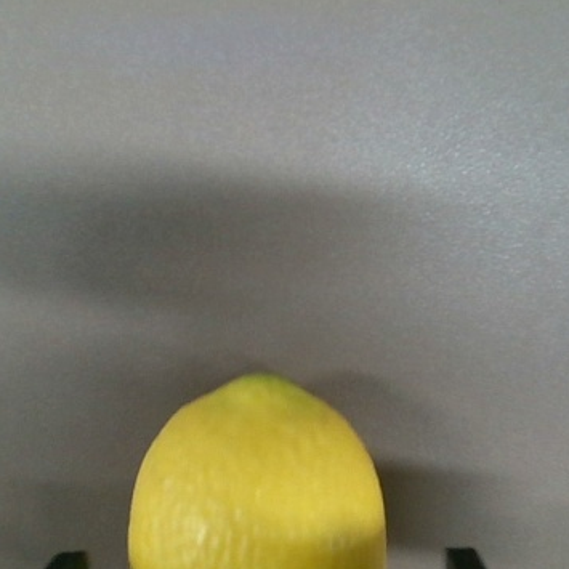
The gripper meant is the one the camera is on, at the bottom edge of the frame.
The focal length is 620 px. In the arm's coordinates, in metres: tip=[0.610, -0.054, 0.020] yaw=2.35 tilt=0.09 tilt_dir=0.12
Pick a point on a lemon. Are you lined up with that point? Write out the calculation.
Lemon: at (260, 548)
Going straight down, the gripper lands at: (269, 560)
Offset right in the image: about 0.003 m
Offset up in the image: about 0.024 m
Image right, in the arm's axes = (cos(yaw), sin(yaw)) = (cos(2.35), sin(2.35)) = (-0.703, 0.711)
Image up, in the arm's axes = (-sin(yaw), cos(yaw)) = (-0.711, -0.703)
Move = offset right * image right + offset up * image up = 0.003 * (-0.703, 0.711) + 0.024 * (-0.711, -0.703) = (-0.019, -0.015) m
New position = tip + move = (0.610, -0.054) + (-0.019, -0.015) = (0.591, -0.069) m
Length of the move = sqrt((-0.019)^2 + (-0.015)^2) = 0.024 m
Lined up (within 0.02 m)? 0.024 >= 0.02, so no
